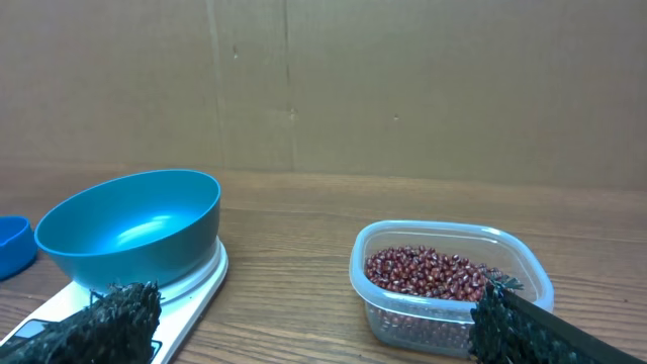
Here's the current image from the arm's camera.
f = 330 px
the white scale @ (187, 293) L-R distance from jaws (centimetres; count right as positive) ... -13
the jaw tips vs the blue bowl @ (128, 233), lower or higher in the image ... lower
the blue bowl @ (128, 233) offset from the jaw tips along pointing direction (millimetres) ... 252
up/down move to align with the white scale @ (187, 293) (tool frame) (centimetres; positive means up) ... -16
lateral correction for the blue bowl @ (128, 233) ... left
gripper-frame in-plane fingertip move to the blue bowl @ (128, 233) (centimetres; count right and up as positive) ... [-23, -15]
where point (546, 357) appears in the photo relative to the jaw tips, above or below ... below
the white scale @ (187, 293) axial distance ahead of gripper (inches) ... 7
